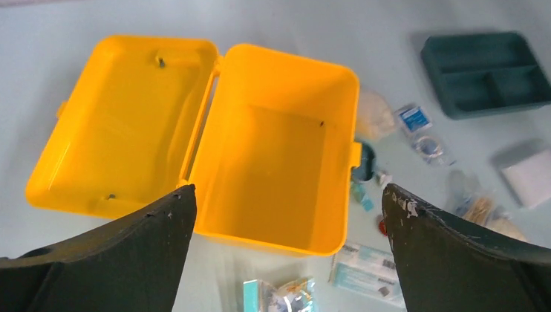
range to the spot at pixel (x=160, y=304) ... 11 cm
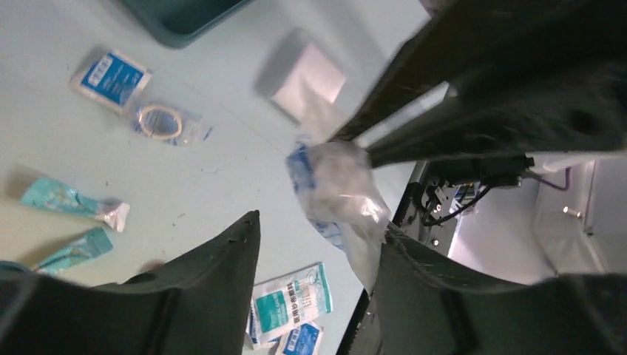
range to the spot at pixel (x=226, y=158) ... 34 cm
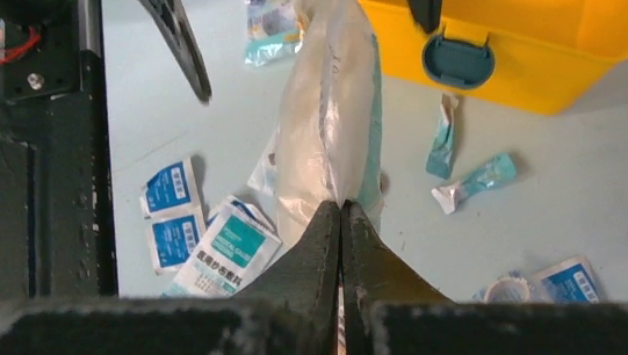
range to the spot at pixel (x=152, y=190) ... 44 cm
